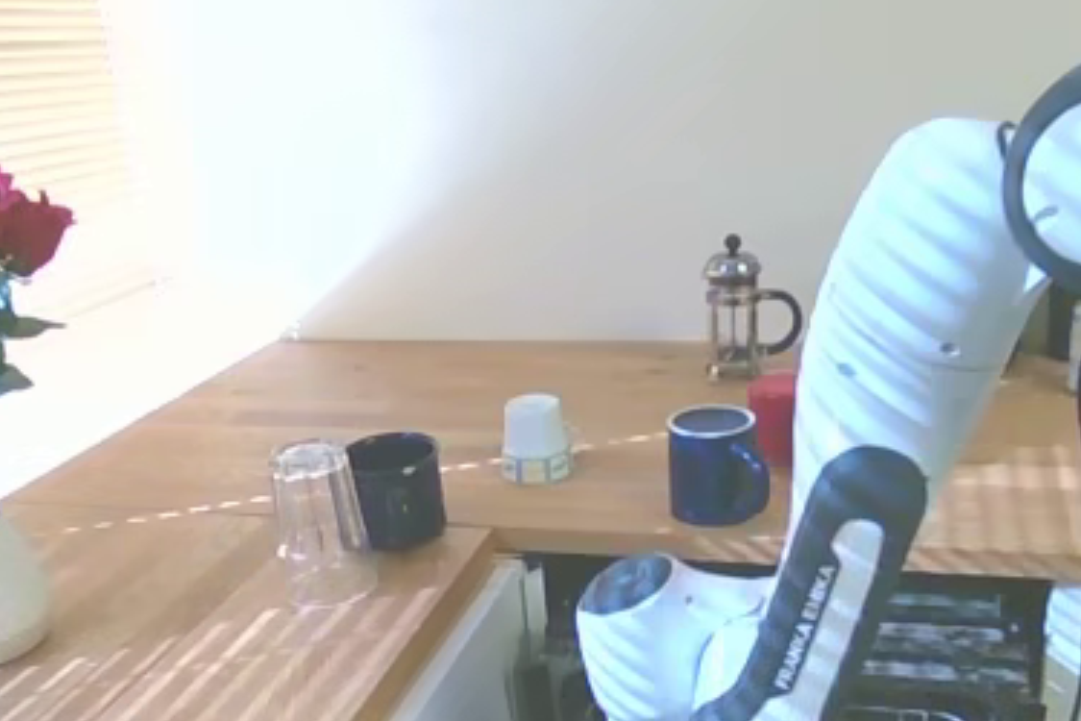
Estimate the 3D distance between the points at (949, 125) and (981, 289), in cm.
8.6
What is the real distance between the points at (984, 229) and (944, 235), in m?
0.02
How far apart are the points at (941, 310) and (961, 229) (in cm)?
4.1
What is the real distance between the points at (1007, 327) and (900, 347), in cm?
5.7
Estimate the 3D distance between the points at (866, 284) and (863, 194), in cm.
4.8
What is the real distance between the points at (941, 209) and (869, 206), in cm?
4.1
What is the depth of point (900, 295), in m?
0.58
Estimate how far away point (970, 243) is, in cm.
55.8
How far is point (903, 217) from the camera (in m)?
0.57
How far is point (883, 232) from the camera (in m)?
0.58
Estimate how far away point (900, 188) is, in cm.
56.8
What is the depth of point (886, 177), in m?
0.58
